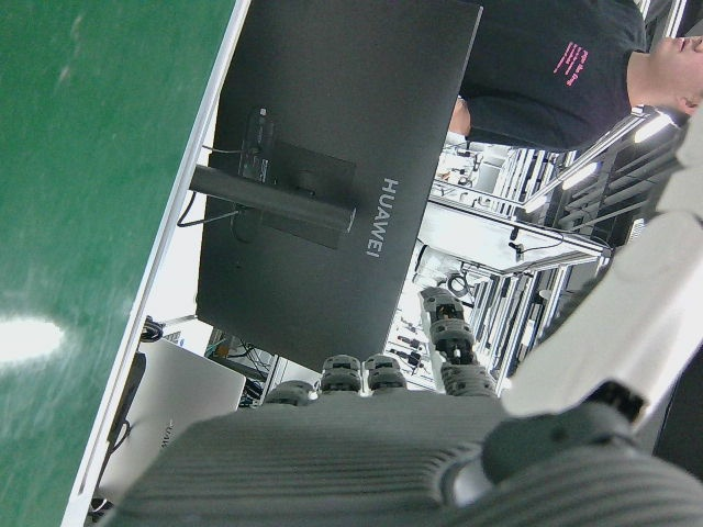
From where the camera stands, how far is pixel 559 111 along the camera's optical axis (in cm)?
123.9

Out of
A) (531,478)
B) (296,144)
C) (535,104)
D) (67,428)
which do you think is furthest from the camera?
(535,104)

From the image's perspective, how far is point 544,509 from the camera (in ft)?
0.207

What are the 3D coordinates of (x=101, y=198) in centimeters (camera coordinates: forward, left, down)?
(24.1, 11.9, -3.3)

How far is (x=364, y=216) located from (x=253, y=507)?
61.6cm

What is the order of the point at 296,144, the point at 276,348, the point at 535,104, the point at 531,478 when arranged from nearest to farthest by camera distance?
the point at 531,478 < the point at 296,144 < the point at 276,348 < the point at 535,104

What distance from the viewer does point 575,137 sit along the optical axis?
1.274 meters

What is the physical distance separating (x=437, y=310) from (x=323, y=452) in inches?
5.30

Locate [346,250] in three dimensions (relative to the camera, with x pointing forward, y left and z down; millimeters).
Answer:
(702, 9, -23)

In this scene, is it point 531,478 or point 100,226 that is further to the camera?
point 100,226

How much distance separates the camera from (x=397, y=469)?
0.259 feet

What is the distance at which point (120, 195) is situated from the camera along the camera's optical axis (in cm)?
25.4

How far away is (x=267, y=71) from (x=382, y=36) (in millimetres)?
163

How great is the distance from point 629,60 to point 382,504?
1.412 meters

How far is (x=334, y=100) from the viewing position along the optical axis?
656 millimetres

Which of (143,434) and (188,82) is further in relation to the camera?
(143,434)

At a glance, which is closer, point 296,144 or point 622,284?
point 622,284

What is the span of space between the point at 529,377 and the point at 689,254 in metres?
0.030

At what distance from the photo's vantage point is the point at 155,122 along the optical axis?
26.5cm

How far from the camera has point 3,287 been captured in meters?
0.199

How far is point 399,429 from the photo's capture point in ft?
0.295

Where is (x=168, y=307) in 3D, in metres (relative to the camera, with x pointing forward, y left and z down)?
(0.949, 0.343, 0.076)
